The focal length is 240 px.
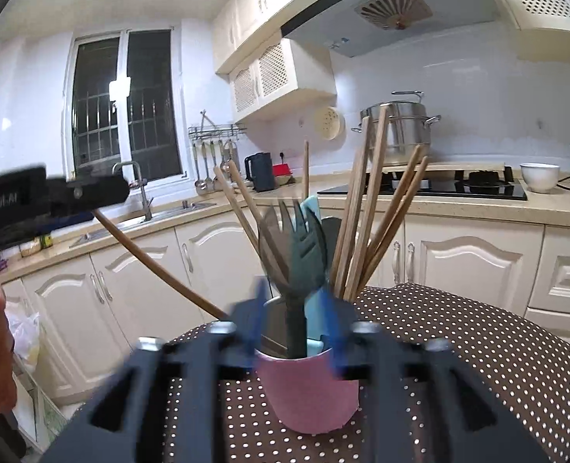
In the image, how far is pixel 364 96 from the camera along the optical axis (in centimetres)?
111.9

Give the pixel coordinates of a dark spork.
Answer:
(296, 253)

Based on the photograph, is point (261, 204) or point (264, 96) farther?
point (264, 96)

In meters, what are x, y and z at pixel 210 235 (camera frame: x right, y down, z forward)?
(-0.354, 0.023, 1.106)

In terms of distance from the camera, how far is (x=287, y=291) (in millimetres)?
118

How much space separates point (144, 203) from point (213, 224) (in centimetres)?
53.3

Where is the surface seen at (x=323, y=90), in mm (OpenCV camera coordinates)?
(210, -796, 1180)

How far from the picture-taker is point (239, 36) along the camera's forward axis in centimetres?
113.8

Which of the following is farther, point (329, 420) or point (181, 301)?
point (181, 301)

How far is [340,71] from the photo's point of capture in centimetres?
117.4

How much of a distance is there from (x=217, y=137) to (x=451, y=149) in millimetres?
1491

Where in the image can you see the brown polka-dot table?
(487, 363)

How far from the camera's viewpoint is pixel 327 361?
12.3 centimetres

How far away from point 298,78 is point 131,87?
48.44 inches

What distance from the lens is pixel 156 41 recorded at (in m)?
1.238

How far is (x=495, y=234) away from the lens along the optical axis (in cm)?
39.9

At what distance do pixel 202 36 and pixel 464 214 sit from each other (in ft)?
6.809

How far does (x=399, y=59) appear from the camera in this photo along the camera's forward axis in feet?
2.860

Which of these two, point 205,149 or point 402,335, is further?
point 205,149

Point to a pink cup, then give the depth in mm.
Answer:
(312,389), 128 mm

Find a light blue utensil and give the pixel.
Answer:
[314, 206]
